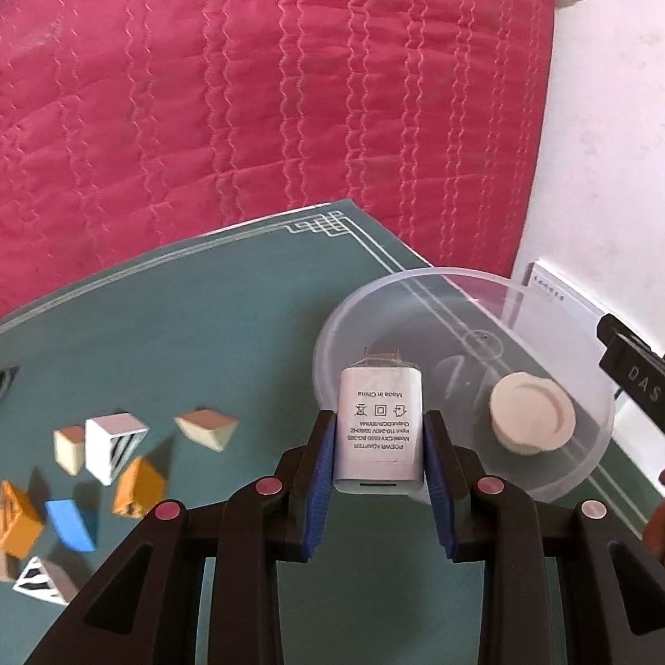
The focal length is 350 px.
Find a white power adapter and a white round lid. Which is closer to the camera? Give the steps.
White power adapter: pixel (379, 405), depth ≈ 11.3 cm
White round lid: pixel (532, 415), depth ≈ 22.0 cm
Compare the depths: 11.3 < 22.0
Closer to the camera: white power adapter
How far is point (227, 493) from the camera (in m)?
0.186
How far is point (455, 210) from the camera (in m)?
0.652
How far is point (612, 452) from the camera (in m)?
0.215
